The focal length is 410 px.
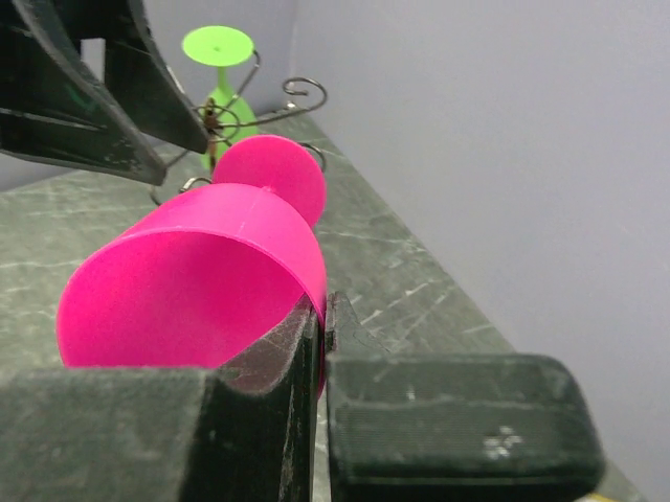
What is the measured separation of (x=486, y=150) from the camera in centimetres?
57.9

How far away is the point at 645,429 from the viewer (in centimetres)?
55.1

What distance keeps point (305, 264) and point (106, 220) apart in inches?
26.79

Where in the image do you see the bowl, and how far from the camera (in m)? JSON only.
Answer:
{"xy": [199, 272], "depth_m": 0.176}

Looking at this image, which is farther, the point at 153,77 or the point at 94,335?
the point at 153,77

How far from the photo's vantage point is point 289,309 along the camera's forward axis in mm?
177

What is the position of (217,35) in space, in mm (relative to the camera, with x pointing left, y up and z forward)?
(143, 242, 464)

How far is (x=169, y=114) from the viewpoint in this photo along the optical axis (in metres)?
0.282

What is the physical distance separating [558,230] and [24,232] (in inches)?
31.43

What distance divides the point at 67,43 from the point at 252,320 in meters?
0.160

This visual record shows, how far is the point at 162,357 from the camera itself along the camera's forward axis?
15.7 centimetres

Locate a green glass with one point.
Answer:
(219, 63)

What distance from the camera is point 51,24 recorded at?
190 mm

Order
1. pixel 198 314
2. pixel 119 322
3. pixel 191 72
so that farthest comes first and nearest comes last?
pixel 191 72 > pixel 198 314 > pixel 119 322

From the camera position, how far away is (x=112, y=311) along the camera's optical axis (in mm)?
143

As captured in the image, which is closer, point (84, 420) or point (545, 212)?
point (84, 420)

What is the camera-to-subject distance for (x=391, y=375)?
3.5 centimetres

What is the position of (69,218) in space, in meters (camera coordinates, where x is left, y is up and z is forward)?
(0.454, 0.050, 0.677)

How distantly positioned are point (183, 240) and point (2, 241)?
25.89 inches
